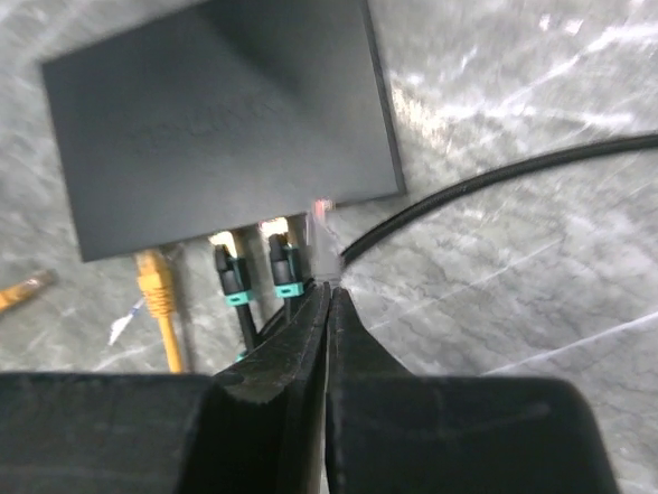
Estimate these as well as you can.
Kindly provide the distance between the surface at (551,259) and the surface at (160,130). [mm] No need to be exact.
roughly 178 millimetres
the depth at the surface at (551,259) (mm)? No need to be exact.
roughly 180 millimetres
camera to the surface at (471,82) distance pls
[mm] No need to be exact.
roughly 183 millimetres
